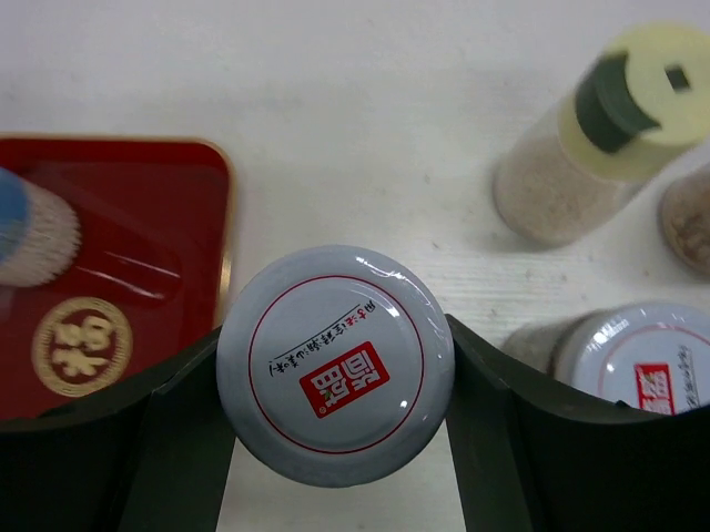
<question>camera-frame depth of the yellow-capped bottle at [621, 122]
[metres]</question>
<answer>Estimated at 0.145 m.</answer>
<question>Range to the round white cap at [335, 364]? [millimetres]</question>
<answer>Roughly 106 mm from the viewpoint.</answer>
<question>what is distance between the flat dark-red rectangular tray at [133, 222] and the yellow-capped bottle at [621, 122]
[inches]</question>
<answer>Approximately 9.8 in.</answer>
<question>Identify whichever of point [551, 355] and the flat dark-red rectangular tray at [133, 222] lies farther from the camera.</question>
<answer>The flat dark-red rectangular tray at [133, 222] is further away.</answer>
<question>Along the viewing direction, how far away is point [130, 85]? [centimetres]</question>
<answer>The depth is 27.8 cm.</answer>
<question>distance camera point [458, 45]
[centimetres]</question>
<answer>About 27.2 cm.</answer>
